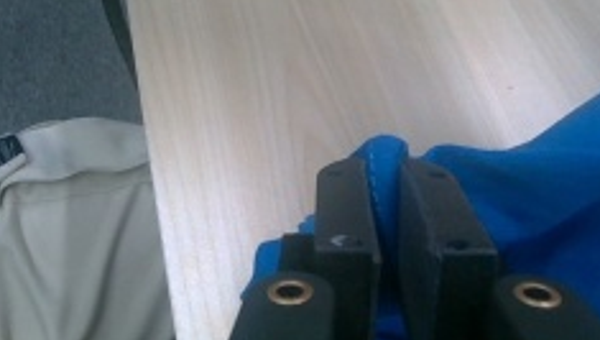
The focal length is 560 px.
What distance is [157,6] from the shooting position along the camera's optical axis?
0.916 feet

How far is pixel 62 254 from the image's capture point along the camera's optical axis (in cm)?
39.4

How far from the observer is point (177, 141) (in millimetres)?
239

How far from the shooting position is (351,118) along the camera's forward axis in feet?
0.796

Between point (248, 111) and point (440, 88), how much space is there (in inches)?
3.43

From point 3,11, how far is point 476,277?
4.674 ft

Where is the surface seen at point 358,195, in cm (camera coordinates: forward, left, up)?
(9.3, -1.0, -0.4)

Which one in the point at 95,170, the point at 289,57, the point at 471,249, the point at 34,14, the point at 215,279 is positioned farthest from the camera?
the point at 34,14

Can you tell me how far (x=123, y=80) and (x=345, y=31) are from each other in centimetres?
96.9

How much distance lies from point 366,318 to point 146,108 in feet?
0.634

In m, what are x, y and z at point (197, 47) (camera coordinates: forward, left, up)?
(0.265, 0.048, 0.058)

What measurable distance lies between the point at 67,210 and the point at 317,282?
36.9 cm

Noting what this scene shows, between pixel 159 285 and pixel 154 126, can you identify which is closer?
pixel 154 126

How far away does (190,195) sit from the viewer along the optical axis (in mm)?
227

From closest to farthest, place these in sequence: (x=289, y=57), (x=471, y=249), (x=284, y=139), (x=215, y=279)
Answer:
(x=471, y=249)
(x=215, y=279)
(x=284, y=139)
(x=289, y=57)

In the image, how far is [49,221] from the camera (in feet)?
1.303

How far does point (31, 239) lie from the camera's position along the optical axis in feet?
1.286

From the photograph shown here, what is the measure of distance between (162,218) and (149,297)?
21.4 cm

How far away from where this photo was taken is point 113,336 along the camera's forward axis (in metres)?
0.405

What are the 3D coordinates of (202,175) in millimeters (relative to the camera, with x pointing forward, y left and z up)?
(231, 40, -2)

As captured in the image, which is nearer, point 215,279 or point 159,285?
point 215,279

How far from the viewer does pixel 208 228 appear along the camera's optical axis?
219mm

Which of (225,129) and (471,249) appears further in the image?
(225,129)
